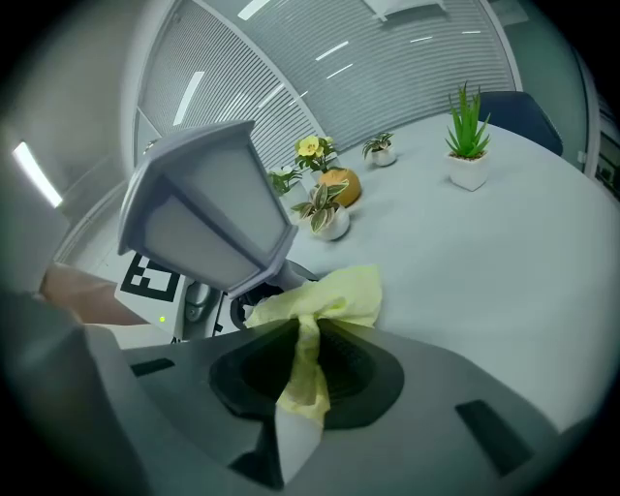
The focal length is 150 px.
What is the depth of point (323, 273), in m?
0.20
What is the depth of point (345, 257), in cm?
19.9
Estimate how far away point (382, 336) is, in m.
0.07
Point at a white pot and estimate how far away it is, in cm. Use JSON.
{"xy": [384, 157], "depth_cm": 28.4}
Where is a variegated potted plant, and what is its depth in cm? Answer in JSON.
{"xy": [327, 216], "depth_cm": 18.7}
